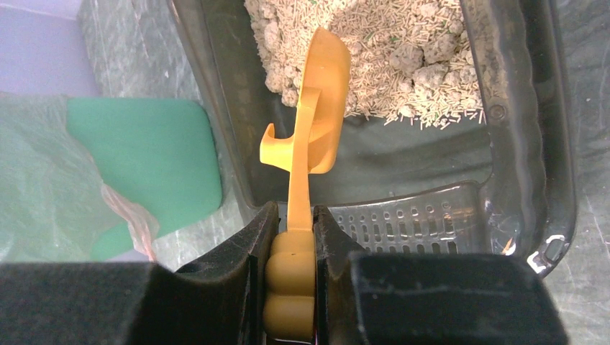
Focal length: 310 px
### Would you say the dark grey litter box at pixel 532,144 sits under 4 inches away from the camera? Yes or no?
no

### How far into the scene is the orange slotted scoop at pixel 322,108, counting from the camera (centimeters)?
19.0 centimeters or so.

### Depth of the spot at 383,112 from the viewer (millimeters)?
About 267 millimeters from the camera.

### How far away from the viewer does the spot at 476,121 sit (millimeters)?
224 millimeters, roughly.

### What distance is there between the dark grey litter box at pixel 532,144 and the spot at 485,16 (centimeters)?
Close to 6.3 centimeters.

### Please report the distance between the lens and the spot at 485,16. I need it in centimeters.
Estimated at 13.7 centimeters.

